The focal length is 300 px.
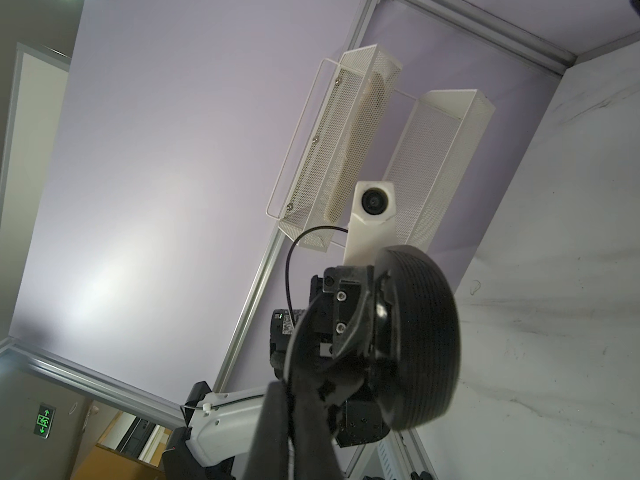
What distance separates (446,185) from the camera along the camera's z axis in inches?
20.63

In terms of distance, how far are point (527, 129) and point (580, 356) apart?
0.445m

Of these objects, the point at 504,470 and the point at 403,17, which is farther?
the point at 403,17

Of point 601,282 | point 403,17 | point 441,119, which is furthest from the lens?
point 403,17

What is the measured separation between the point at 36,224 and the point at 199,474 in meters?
0.655

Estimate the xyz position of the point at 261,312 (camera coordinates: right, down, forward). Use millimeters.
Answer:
(-141, 158, 701)

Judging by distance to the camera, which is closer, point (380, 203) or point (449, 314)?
point (449, 314)

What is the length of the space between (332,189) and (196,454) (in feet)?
1.296

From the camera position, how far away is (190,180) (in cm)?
62.9

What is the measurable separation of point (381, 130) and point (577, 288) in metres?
0.398

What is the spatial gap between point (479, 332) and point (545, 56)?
513 mm

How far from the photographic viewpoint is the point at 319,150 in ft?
2.005

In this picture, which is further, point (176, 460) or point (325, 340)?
point (176, 460)

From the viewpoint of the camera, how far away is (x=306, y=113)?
24.06 inches

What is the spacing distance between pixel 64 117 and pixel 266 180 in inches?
18.21

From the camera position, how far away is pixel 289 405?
0.293ft

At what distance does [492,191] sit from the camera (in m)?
0.685

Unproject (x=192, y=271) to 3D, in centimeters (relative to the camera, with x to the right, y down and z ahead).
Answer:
(-30.1, 6.8, 67.4)

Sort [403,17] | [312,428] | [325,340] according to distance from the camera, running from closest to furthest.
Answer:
[312,428], [325,340], [403,17]

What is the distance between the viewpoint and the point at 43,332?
0.684 m

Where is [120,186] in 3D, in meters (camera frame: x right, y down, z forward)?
(-0.454, -0.114, 0.622)

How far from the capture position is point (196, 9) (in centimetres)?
55.8

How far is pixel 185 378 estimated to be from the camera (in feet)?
2.397
